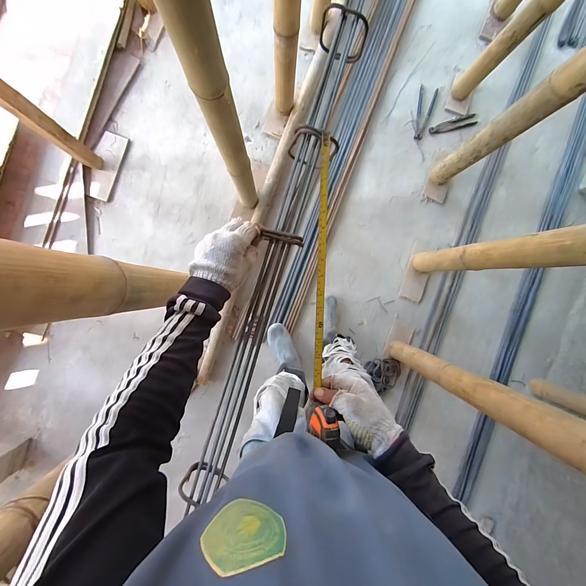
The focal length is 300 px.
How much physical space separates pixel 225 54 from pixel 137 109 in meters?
0.487

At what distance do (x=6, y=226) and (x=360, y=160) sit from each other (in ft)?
5.291

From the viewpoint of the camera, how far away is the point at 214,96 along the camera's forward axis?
0.563 metres

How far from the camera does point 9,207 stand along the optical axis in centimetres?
129.9

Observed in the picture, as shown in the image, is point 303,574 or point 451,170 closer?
point 303,574

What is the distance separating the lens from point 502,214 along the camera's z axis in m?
1.338

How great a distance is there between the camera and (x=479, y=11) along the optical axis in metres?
1.369

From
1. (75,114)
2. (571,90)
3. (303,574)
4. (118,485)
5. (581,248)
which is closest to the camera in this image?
(303,574)

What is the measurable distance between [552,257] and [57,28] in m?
2.178

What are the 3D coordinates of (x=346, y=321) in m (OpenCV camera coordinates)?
(0.248, 0.133, 1.375)

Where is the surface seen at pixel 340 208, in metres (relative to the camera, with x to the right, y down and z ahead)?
(0.221, -0.390, 1.367)

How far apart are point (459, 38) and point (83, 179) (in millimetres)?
1867

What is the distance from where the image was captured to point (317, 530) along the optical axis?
250 mm

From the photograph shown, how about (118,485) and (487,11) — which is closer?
(118,485)

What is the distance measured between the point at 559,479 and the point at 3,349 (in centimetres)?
250.8

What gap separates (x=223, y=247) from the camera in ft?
1.382

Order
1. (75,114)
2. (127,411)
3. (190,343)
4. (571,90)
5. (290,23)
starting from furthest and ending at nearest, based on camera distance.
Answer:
(75,114) > (290,23) > (571,90) > (190,343) > (127,411)

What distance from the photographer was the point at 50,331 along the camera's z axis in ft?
4.619

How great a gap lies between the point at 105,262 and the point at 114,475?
0.243 meters

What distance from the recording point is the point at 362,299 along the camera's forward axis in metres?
1.394

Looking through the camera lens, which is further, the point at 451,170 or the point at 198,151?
the point at 198,151

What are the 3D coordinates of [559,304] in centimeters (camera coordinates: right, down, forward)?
(120.7, 5.4, 133.6)

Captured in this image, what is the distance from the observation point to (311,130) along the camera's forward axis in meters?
0.471
